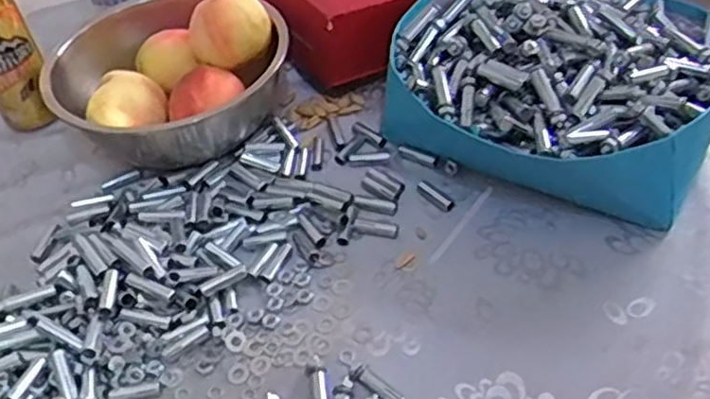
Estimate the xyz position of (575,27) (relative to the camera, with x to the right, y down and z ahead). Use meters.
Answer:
(0.194, -0.151, 0.626)

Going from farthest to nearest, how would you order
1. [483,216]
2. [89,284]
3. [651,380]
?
[483,216] → [89,284] → [651,380]

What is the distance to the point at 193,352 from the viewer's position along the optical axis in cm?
56.2

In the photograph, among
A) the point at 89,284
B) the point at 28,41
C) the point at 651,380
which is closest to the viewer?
the point at 651,380

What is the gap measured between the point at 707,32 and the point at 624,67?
101 mm

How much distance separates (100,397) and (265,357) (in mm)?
124

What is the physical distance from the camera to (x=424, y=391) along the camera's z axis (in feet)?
1.710

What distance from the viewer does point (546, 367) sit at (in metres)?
0.525

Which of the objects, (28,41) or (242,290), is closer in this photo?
(242,290)

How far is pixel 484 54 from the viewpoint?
0.618 m

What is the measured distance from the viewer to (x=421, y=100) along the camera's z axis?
61.4 centimetres

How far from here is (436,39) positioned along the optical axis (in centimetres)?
65.0

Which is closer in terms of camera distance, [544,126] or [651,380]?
[651,380]

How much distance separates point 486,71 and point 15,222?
0.454 metres

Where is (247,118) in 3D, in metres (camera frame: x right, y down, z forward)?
(-0.107, -0.080, 0.715)

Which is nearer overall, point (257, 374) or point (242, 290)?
point (257, 374)

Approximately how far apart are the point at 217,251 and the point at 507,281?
244 mm

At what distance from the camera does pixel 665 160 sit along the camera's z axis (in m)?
0.545

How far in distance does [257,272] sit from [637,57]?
1.212ft

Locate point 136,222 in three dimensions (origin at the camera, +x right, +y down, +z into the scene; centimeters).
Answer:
(-19.1, 2.0, 63.2)

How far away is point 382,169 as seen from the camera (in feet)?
2.235

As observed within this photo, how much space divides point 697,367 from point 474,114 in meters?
0.256

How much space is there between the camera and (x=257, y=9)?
0.711m
